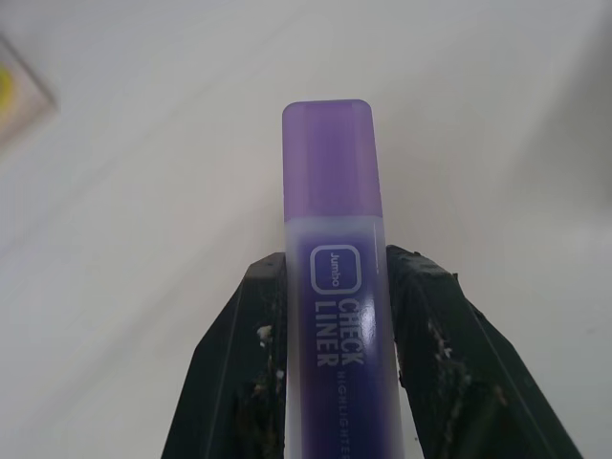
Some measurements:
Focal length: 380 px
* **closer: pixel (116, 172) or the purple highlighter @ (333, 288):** purple highlighter @ (333, 288)
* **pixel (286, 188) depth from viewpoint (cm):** 10
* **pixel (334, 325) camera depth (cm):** 8
